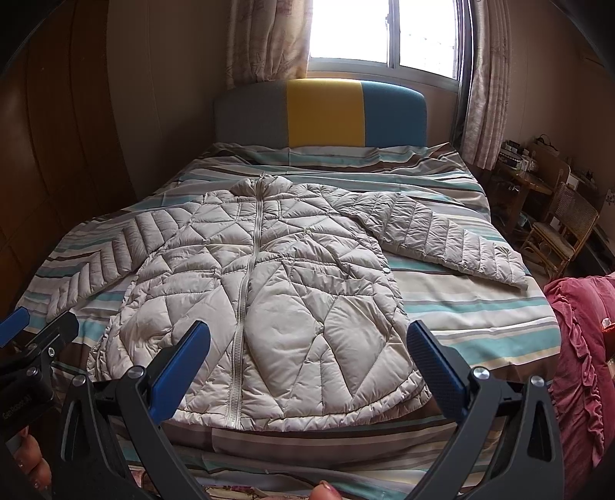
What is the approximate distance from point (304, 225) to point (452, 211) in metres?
0.455

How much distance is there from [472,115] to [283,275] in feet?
5.101

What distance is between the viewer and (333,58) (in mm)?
1054

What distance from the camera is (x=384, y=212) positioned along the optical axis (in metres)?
0.503

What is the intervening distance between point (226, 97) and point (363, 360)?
4.142ft

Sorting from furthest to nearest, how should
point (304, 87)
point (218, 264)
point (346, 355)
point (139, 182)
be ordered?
1. point (139, 182)
2. point (304, 87)
3. point (218, 264)
4. point (346, 355)

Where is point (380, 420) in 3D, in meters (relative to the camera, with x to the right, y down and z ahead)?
(0.087, 0.191, 0.223)

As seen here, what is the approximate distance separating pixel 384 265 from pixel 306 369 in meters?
0.239

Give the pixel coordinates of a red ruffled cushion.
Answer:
(576,345)

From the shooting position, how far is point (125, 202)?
1431 mm

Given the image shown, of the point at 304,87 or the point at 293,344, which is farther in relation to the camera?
the point at 304,87

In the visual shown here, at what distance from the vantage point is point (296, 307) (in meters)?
0.321

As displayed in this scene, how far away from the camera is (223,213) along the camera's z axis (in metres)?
0.542

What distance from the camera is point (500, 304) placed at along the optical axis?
13.75 inches

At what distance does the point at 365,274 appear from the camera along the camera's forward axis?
1.221ft

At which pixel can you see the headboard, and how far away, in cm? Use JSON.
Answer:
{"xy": [323, 111], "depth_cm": 99.4}

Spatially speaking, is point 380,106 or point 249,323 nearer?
point 249,323

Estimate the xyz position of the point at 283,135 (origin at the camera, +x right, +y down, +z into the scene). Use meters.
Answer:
(-0.117, -0.601, 1.044)

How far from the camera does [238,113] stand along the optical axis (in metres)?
0.988
